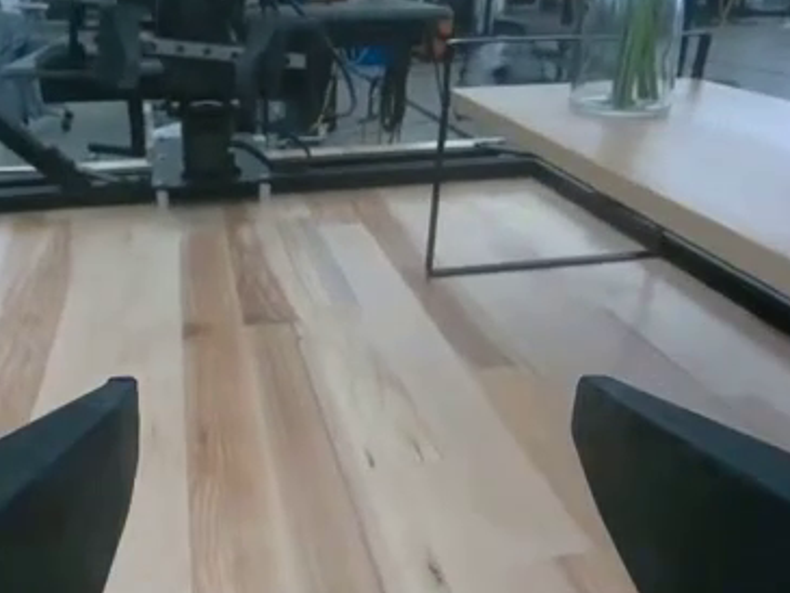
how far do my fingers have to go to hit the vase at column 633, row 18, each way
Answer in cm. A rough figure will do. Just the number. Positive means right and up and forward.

19, 6, 34

